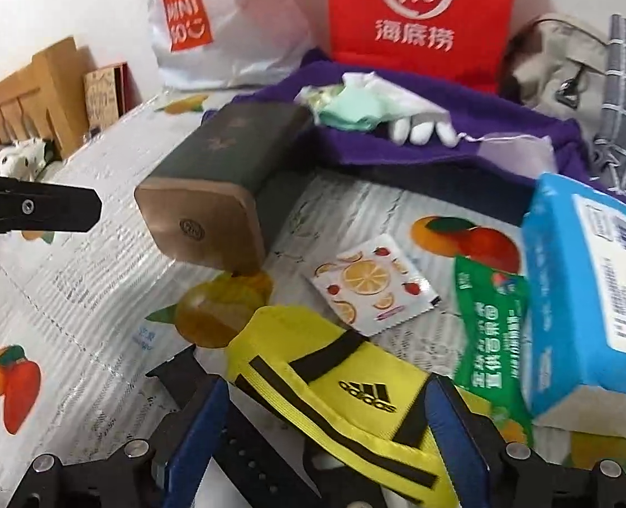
Q1. distance from camera to the surface at (172, 467)?
A1. 6.3 cm

Q2. Tell me if the surface at (210, 90) is beyond 91 cm from the camera.
A2. no

Q3. What's farther from the viewpoint: the surface at (397, 221) or the yellow fabric pouch at pixel (349, 387)?
A3. the surface at (397, 221)

